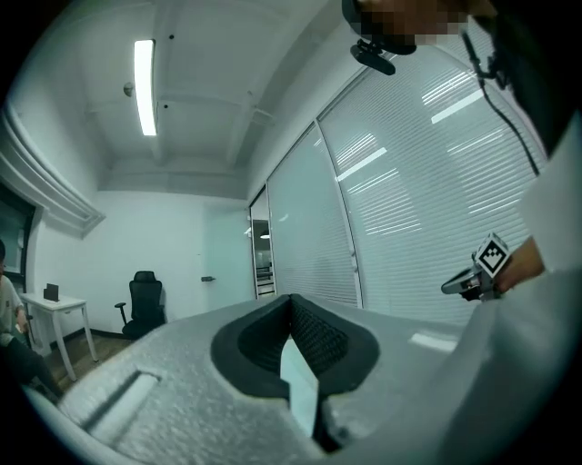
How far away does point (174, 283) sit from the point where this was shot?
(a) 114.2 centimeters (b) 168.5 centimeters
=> (b) 168.5 centimeters
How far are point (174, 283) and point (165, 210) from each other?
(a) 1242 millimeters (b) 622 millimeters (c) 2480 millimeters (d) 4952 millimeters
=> (a) 1242 millimeters
